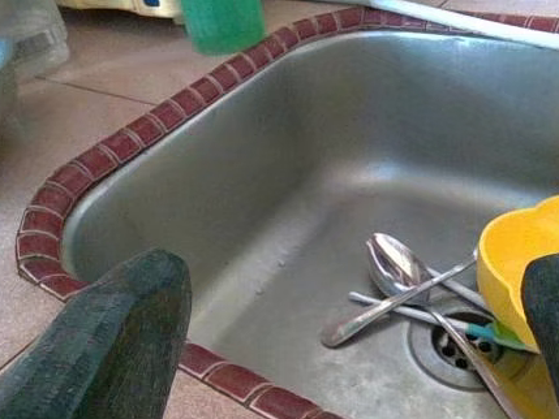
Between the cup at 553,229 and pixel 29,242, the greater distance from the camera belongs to the cup at 553,229.
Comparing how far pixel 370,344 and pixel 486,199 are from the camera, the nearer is pixel 370,344.
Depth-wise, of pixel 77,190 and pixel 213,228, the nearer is pixel 77,190.
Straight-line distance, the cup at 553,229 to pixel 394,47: 187 millimeters.
